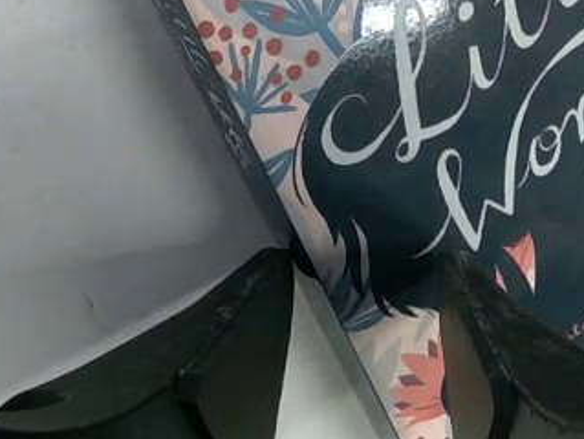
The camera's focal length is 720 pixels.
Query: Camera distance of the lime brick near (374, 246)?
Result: Not in this picture.
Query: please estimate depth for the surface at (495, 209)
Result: Around 15.3 centimetres.
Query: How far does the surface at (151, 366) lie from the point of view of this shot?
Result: Around 8.9 centimetres.
